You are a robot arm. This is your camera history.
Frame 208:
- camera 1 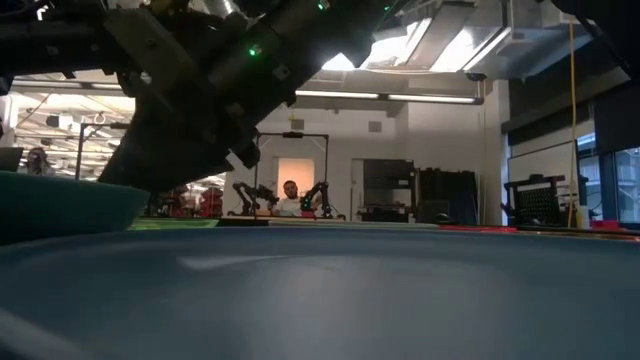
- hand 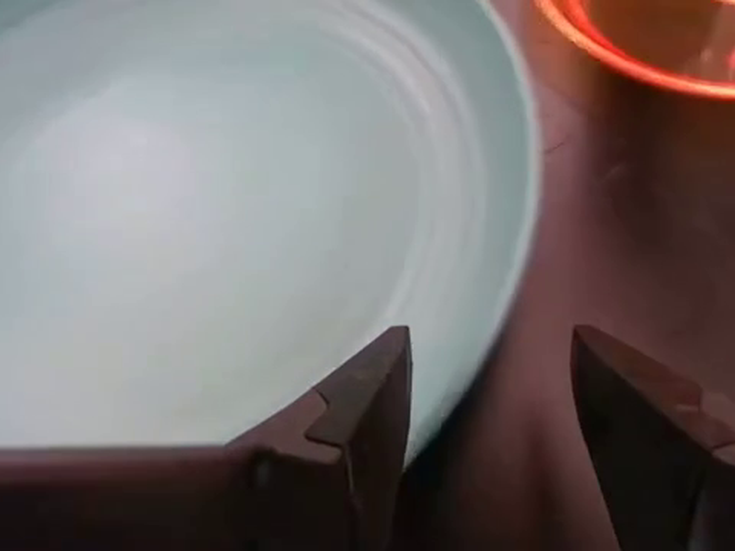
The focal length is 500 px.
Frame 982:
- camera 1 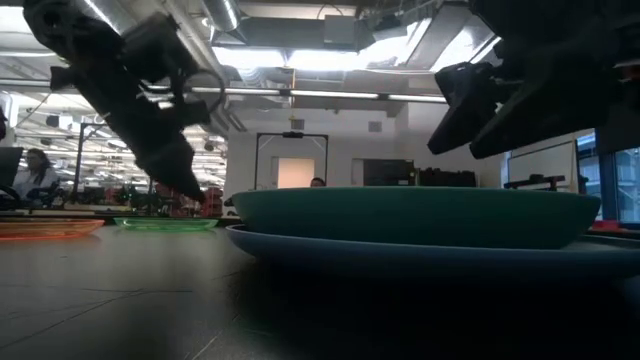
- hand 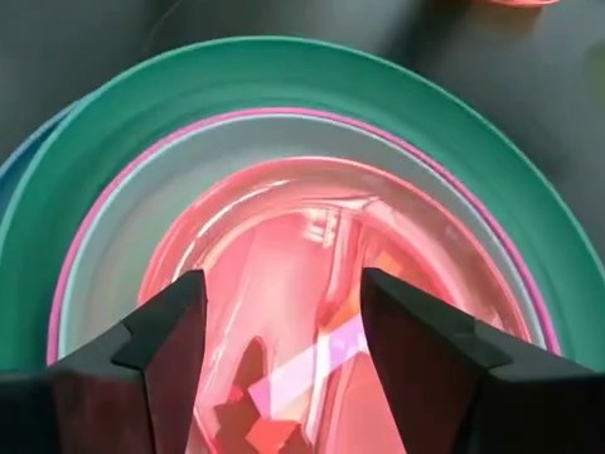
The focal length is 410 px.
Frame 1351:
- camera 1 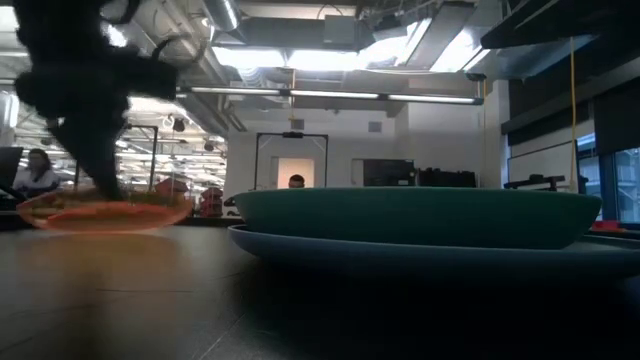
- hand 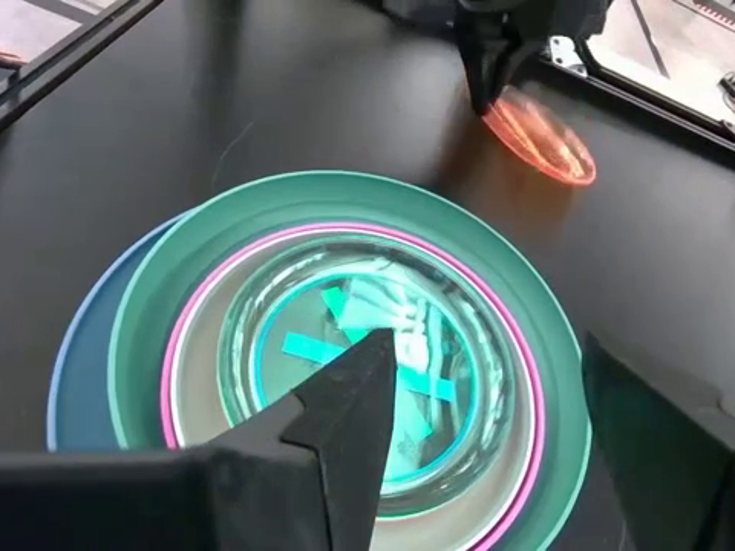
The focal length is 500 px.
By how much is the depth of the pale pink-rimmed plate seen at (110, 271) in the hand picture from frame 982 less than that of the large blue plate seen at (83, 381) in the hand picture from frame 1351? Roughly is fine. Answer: 74 mm
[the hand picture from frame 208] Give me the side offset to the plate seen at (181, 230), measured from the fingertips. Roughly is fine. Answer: 90 mm to the left
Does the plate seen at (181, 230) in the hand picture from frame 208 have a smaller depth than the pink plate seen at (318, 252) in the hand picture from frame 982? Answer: yes
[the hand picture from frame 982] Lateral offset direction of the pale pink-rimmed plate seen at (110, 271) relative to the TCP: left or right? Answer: left
